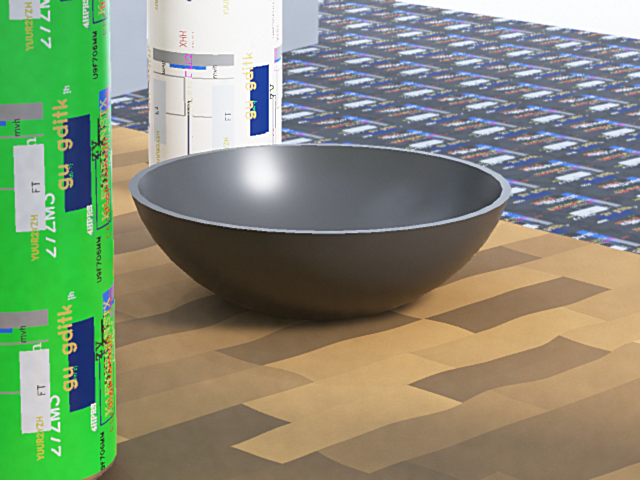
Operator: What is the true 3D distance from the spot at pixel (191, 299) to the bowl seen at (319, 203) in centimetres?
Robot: Somewhere around 7.3 cm.
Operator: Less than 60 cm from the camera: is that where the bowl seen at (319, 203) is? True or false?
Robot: False.
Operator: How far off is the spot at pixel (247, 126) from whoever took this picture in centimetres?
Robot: I'd estimate 81.6 cm.
